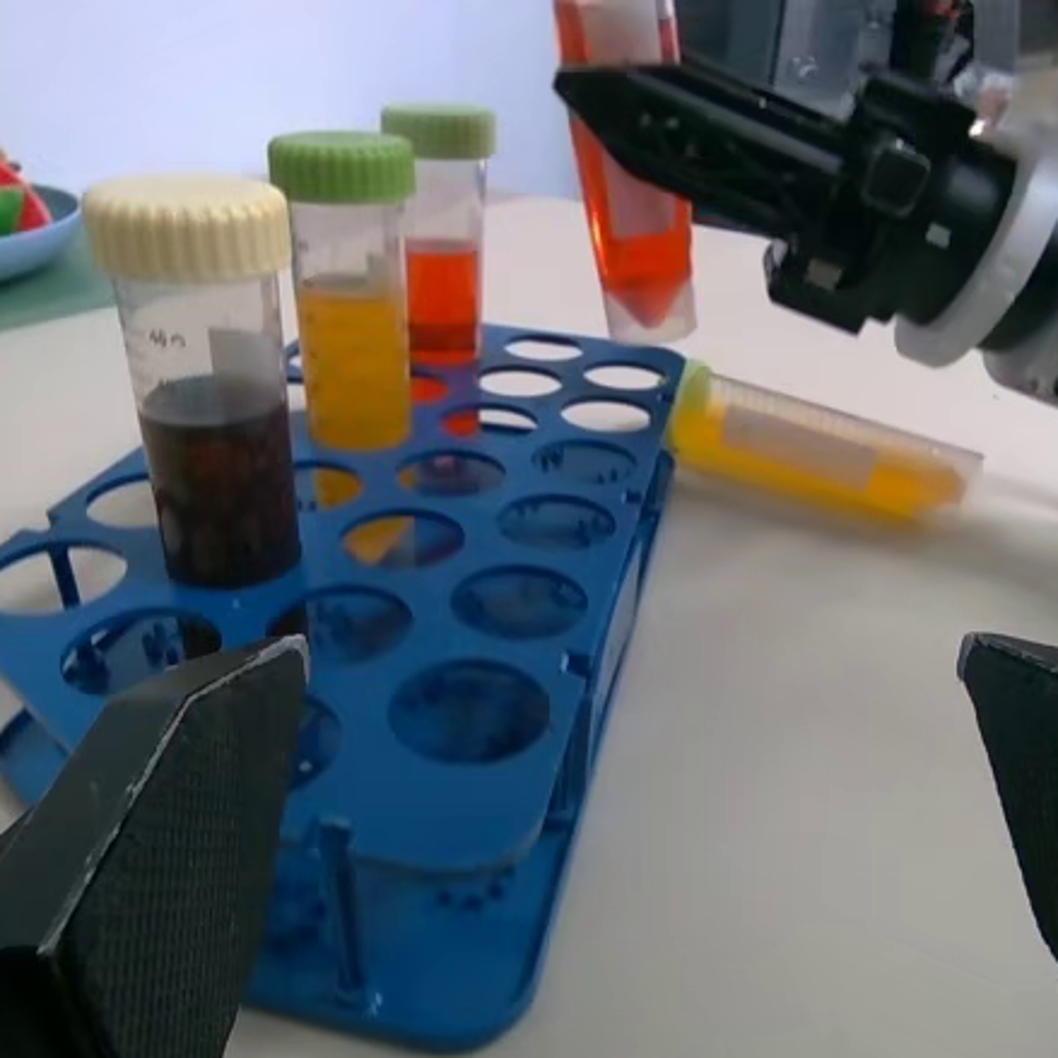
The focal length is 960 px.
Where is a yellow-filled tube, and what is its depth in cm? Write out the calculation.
Pixel: (760, 439)
Edge pixels: (807, 501), (835, 412)
Size in the image = sqrt((835 - 807)**2 + (501 - 412)**2) = 93 px
True size ~ 3.3 cm
Distance = focal length * true size / size in the image = 960 * 3.3 / 93 = 34.1 cm
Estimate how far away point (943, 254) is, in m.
0.246
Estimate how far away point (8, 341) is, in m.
0.453
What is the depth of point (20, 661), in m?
0.176
